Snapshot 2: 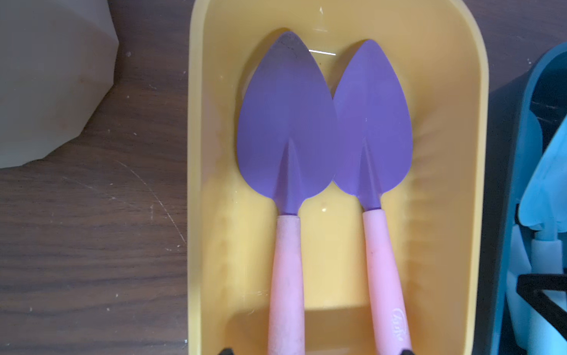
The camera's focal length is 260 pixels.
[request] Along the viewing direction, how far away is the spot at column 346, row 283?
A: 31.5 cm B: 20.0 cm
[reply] B
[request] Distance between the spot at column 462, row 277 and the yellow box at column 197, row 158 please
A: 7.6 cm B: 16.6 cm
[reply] B
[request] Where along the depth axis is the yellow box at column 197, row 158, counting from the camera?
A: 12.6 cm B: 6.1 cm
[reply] A
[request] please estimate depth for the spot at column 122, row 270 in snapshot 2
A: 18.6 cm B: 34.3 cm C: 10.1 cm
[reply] A
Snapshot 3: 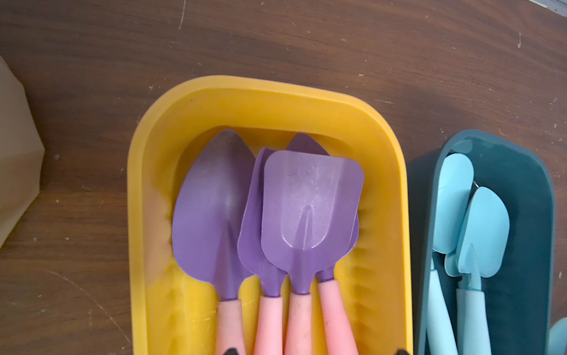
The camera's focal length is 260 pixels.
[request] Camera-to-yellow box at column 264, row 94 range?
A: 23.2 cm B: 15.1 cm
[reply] B
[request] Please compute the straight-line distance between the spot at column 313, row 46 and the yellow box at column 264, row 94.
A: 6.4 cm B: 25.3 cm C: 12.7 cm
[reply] C
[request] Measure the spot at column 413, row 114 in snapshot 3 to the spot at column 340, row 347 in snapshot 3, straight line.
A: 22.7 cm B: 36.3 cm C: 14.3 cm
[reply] A
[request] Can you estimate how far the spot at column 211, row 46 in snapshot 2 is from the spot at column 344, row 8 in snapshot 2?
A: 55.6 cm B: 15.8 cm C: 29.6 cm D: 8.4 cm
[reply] D
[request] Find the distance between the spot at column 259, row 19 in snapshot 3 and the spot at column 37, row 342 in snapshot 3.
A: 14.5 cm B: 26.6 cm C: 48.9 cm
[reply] B
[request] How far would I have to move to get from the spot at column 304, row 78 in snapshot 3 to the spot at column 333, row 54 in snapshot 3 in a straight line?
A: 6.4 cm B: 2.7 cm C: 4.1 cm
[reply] C
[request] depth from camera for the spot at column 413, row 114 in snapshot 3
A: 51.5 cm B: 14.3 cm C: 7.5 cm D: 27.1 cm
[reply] D
